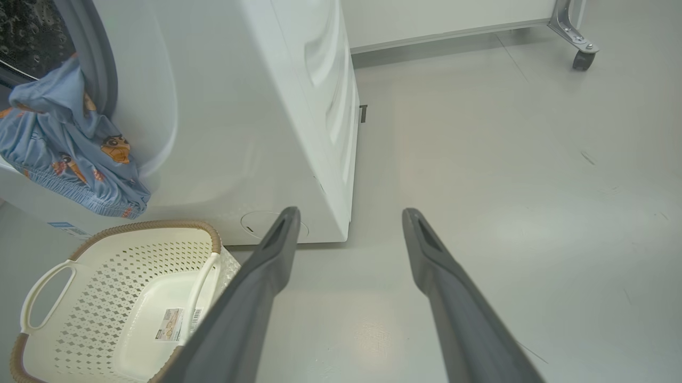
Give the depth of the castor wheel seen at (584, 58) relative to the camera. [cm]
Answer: Somewhere near 61.9 centimeters.
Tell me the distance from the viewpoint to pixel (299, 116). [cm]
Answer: It's about 26.4 centimeters away.
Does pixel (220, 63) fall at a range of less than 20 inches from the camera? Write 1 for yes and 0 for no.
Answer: 1
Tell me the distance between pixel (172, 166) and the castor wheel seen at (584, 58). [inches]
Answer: Roughly 36.1 inches.
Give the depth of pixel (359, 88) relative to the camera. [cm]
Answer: About 78.4 centimeters from the camera.
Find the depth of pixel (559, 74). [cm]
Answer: Roughly 63.8 centimeters.
